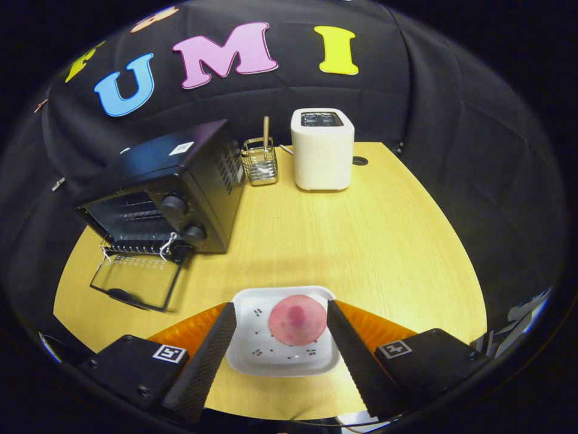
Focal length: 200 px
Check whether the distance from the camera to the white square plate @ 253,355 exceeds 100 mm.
yes
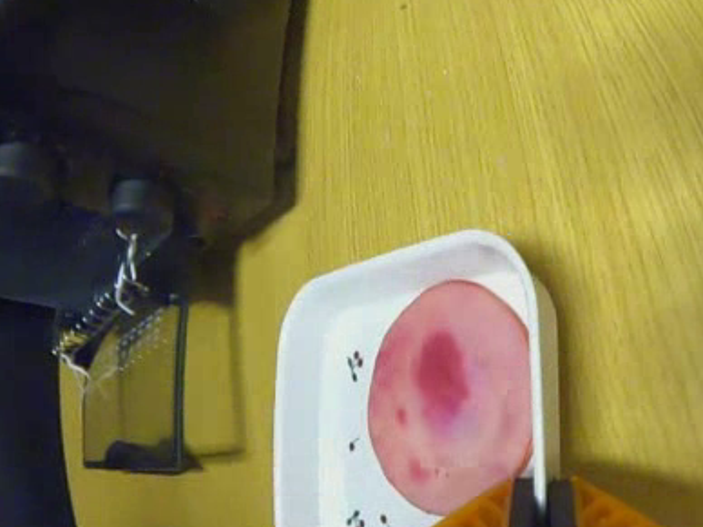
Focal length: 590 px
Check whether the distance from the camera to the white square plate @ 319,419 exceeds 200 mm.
yes
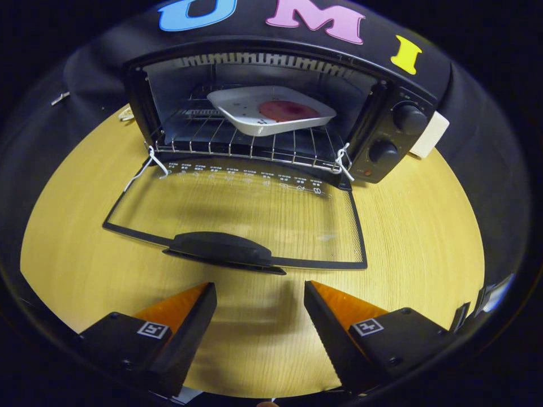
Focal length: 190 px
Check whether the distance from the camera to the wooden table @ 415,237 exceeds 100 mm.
yes
